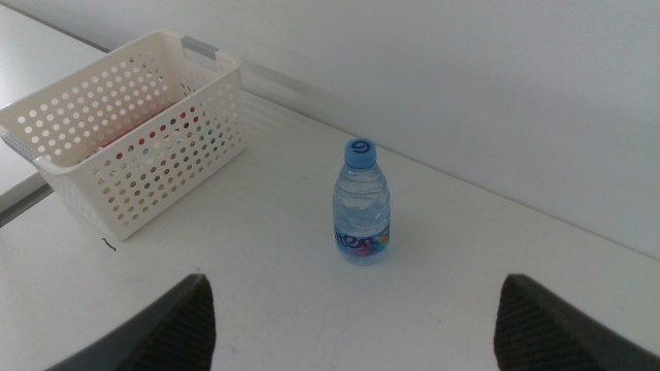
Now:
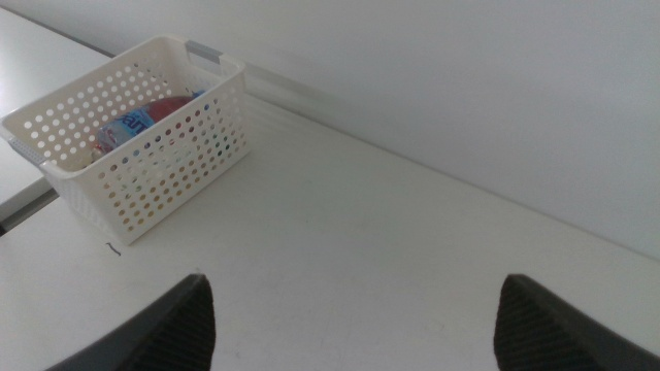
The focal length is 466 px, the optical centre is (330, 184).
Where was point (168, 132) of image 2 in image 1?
[163, 128]
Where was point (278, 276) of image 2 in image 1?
[273, 272]
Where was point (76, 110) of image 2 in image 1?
[71, 106]
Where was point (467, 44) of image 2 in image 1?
[463, 41]
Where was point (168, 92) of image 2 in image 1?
[164, 88]
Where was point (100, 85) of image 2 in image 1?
[95, 80]
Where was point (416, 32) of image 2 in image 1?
[411, 28]
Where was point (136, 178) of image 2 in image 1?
[131, 174]
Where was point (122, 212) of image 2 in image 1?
[116, 208]
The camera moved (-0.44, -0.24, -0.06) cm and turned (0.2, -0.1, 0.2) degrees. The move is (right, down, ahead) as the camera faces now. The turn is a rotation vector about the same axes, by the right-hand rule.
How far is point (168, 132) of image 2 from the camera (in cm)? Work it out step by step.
Match in image 1: (163, 128)
Lens distortion: small
With the camera's turn undone = (163, 128) rotated by (-0.2, 0.1, -0.2) degrees = (164, 130)
Shift in x = 164 - 168 = -4 px, too small to triangulate
Depth ≈ 55.6 cm
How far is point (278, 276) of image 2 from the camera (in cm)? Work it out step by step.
Match in image 1: (273, 272)
Lens distortion: small
With the camera's turn undone = (273, 272) rotated by (-0.2, 0.1, -0.2) degrees = (274, 274)
Shift in x = 274 - 278 = -4 px, too small to triangulate
Depth ≈ 54.2 cm
